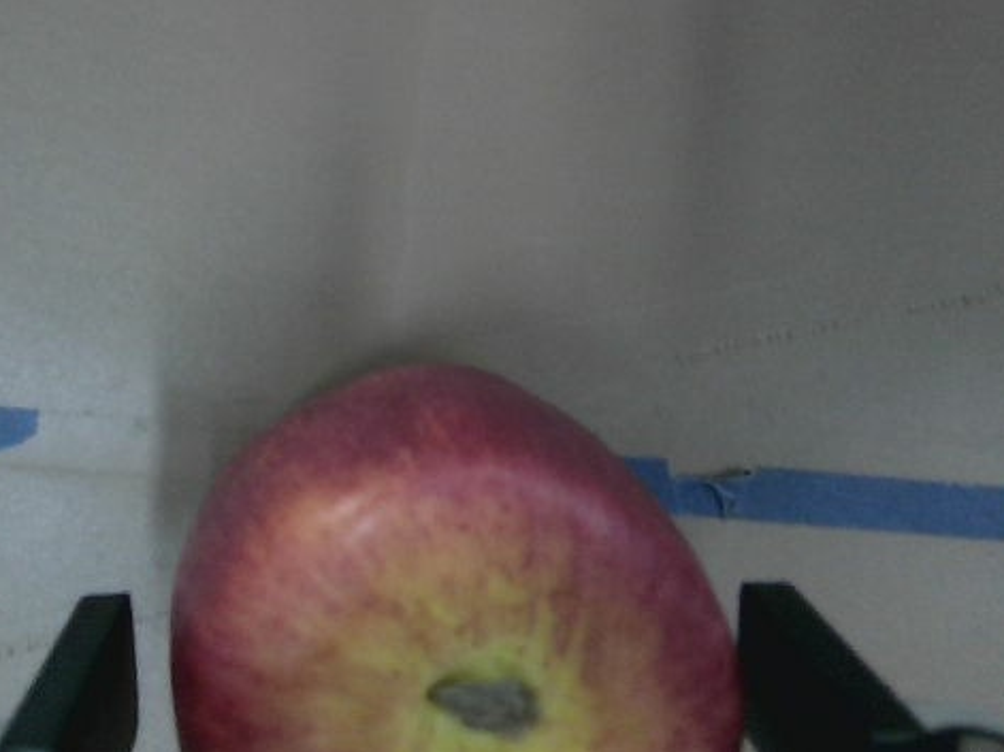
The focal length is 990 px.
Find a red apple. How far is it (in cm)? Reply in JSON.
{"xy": [429, 578], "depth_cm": 11.1}
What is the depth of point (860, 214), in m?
0.17
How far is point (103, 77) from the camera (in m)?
0.17
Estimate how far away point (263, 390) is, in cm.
17.2
